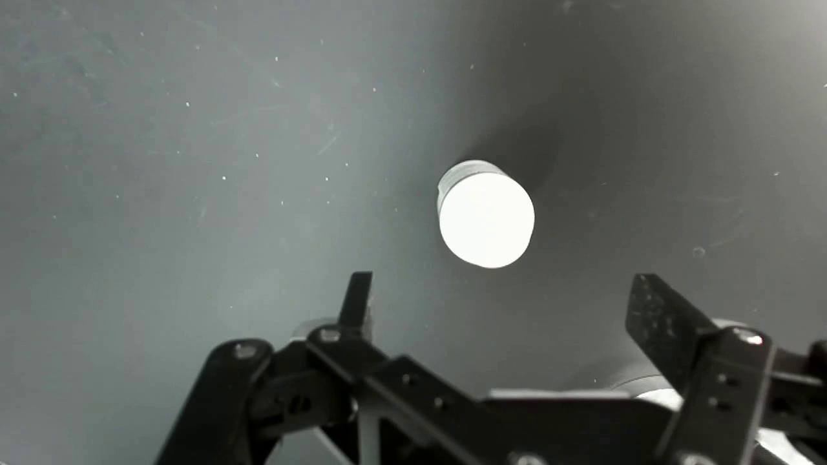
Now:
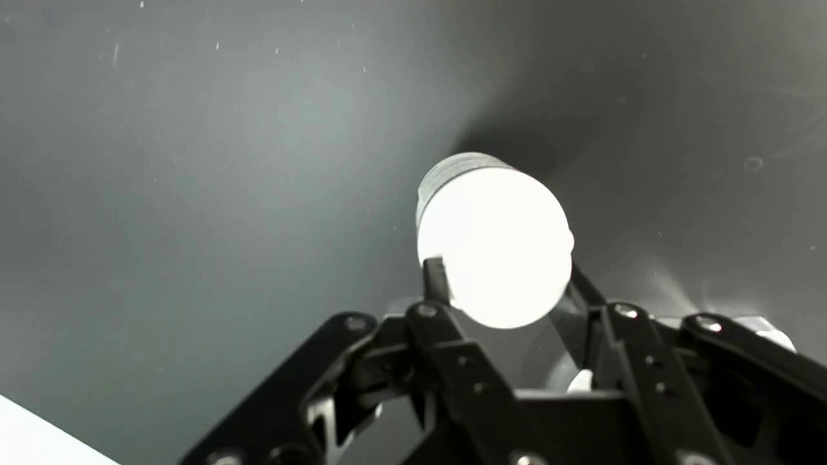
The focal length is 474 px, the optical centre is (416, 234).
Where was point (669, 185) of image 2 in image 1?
[640, 274]
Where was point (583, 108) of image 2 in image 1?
[565, 225]
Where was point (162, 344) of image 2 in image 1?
hidden
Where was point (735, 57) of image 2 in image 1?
[673, 179]
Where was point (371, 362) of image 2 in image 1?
on the gripper
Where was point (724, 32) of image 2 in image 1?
[661, 163]
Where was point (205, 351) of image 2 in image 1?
hidden
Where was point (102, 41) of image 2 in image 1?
[192, 210]
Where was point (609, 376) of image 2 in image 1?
on the gripper
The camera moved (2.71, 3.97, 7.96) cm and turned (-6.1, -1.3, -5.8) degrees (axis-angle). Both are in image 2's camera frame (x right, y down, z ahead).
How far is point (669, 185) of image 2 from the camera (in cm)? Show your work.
Match in image 1: (640, 274)
Lens distortion: small
Without the rotation = (640, 274) rotated by (6.1, 1.3, 5.8) degrees = (649, 247)
Shift in y = 247 − 185 = 62 px
Pixels from centre = 247 − 234 = 13 px
Depth = (focal length × move down − pixels from centre × move ahead) ÷ shift = (474 × 3.97 − 13 × 7.96) ÷ 62 = (1881.78 − 103.48) ÷ 62 = 1778.3 ÷ 62 = 28.7 cm
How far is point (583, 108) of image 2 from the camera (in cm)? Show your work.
Match in image 1: (565, 225)
Lens distortion: small
Without the rotation = (565, 225) rotated by (6.1, 1.3, 5.8) degrees = (581, 190)
Shift in y = 190 − 108 = 82 px
Pixels from centre = 190 − 234 = -44 px
Depth = (focal length × move down − pixels from centre × move ahead) ÷ shift = (474 × 3.97 − (-44) × 7.96) ÷ 82 = (1881.78 − (-350.24)) ÷ 82 = 2232.02 ÷ 82 = 27.2 cm
